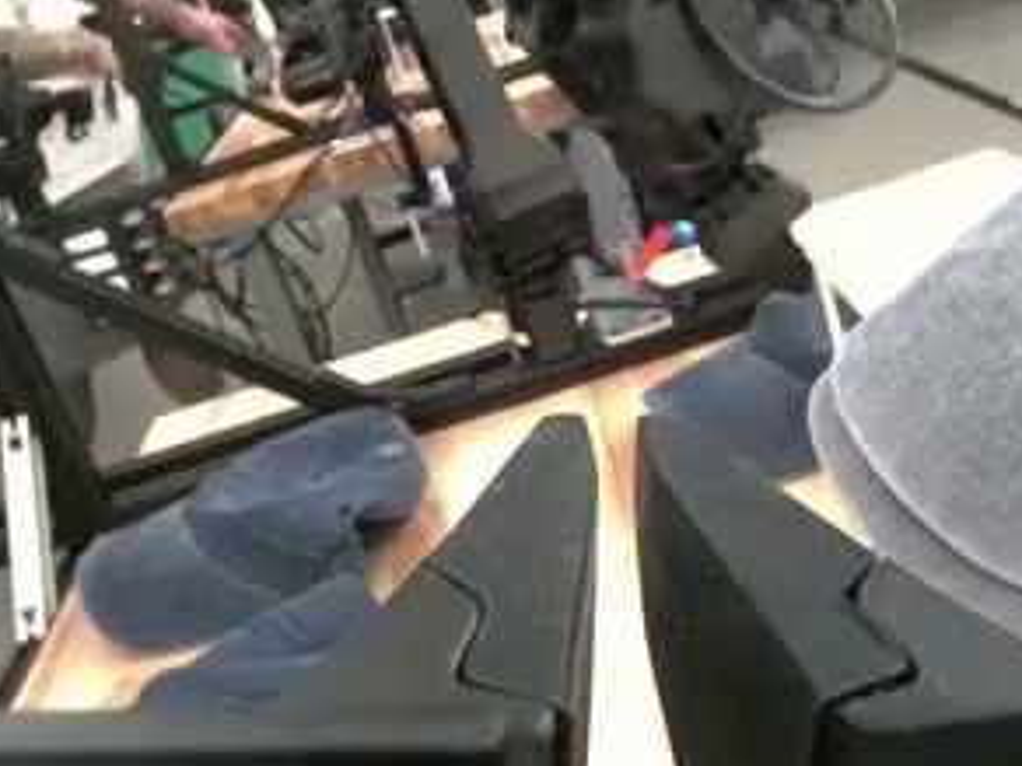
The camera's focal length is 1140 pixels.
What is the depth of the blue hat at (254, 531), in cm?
66.8
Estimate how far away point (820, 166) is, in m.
3.235
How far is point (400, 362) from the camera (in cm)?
89.4
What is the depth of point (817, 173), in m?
3.177
